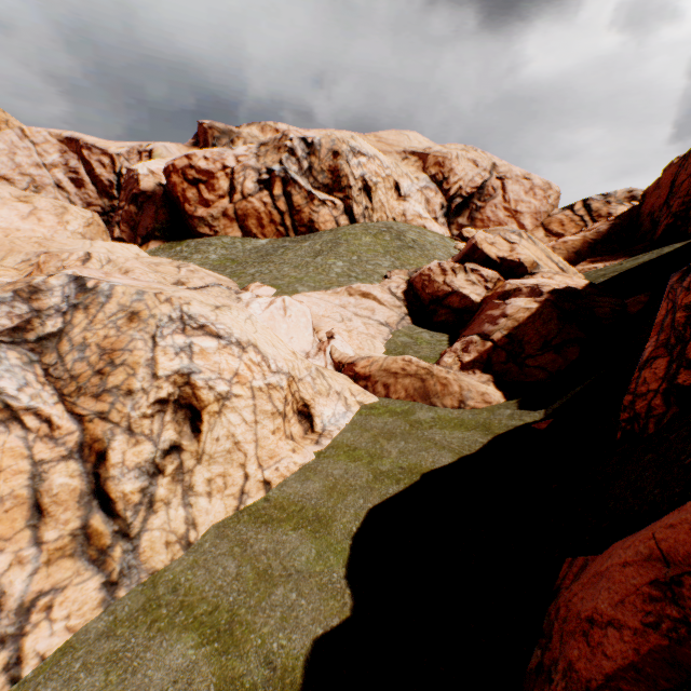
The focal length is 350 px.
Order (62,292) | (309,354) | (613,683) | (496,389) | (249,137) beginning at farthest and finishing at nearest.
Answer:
(249,137)
(309,354)
(496,389)
(62,292)
(613,683)

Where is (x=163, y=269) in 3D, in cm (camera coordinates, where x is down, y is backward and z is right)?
(-573, -2602, -1370)

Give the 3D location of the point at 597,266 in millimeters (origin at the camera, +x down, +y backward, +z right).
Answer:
(-7400, -32219, 23510)

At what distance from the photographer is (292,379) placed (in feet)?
41.5

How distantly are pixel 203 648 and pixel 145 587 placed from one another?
2400mm

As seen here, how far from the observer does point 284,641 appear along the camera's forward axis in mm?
6750

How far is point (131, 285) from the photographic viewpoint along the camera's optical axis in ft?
35.6

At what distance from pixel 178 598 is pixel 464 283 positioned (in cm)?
2275

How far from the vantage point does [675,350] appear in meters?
6.84

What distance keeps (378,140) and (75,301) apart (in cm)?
7212

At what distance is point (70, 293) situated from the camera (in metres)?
10.1

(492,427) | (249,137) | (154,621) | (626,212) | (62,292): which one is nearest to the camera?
(154,621)

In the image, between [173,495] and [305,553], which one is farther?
[173,495]

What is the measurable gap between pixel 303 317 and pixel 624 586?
52.3 ft

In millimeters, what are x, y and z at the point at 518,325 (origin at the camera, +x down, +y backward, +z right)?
(-1004, -17359, 8707)

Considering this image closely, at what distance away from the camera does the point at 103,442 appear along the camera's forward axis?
826 centimetres

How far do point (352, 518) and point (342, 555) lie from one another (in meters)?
1.13

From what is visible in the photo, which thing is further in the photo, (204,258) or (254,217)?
(254,217)

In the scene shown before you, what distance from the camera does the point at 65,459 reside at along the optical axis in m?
7.98

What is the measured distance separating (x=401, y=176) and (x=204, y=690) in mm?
64610

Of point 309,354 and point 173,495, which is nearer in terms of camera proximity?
point 173,495

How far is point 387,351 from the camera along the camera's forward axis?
818 inches

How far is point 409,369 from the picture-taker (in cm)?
1576
